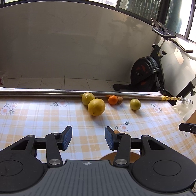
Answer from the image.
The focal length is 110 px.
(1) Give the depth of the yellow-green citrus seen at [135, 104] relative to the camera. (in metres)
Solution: Maybe 0.434 m.
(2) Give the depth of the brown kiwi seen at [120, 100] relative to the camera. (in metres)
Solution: Maybe 0.450 m.
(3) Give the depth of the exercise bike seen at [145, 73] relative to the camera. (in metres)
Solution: Maybe 1.222 m.
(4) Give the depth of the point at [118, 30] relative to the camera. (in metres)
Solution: Maybe 1.194 m.
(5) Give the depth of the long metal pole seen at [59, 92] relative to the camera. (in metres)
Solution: Maybe 0.396 m.
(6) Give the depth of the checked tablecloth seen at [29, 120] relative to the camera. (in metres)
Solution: Maybe 0.291 m.
